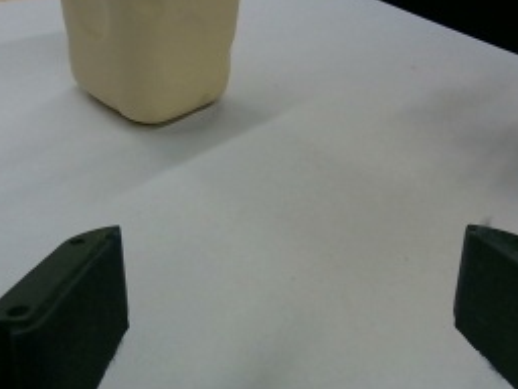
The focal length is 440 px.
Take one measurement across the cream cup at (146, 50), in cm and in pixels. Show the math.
True span ≈ 9.5 cm
Edges: (69, 50), (229, 50)
Span in pixels = 229 - 69 = 160 px
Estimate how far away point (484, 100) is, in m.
0.38
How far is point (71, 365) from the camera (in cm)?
7.4
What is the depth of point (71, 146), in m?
0.24
